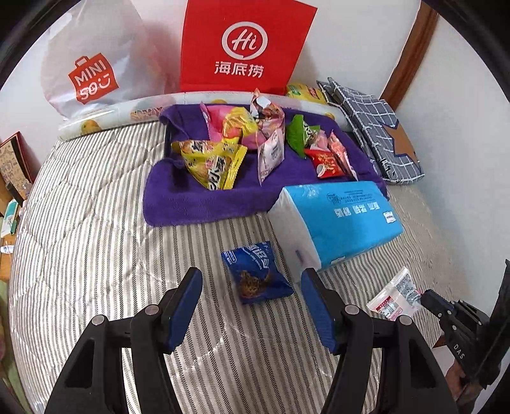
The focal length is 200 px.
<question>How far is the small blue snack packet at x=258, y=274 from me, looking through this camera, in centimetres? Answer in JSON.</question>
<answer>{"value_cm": 17.9}</answer>
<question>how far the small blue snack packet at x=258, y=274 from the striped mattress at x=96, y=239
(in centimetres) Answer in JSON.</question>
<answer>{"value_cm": 18.6}</answer>
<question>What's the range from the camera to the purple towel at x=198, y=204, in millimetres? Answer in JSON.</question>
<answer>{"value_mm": 188}</answer>
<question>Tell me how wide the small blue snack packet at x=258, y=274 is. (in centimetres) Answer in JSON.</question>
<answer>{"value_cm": 4.3}</answer>
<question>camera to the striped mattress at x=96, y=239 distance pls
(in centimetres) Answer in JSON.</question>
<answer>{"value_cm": 17.1}</answer>
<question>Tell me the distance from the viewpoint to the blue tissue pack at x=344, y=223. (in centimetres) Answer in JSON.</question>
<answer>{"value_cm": 17.5}</answer>
